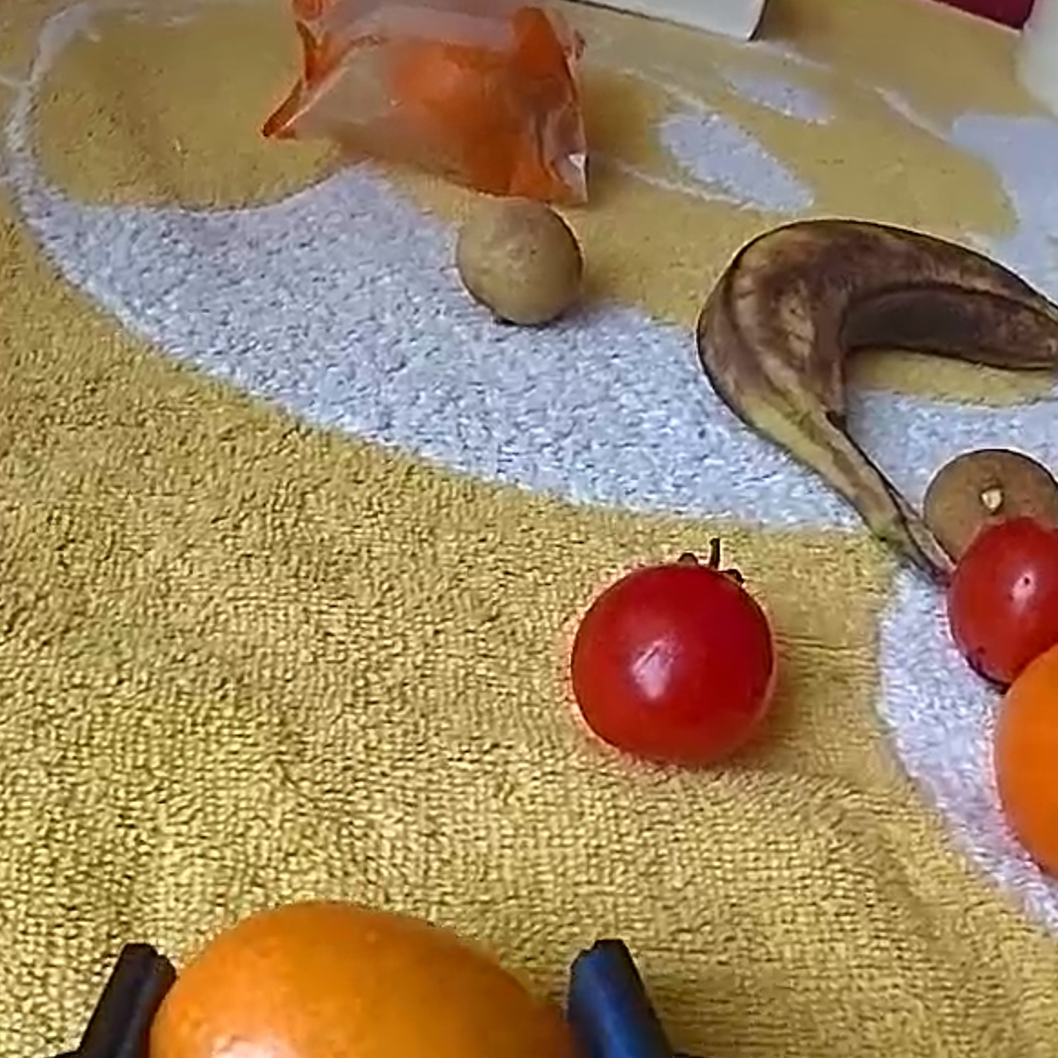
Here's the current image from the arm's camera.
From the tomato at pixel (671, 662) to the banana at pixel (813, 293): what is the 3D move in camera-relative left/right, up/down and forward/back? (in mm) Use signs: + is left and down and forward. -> [-51, -78, +63]
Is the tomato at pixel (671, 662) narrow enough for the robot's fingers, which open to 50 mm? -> yep
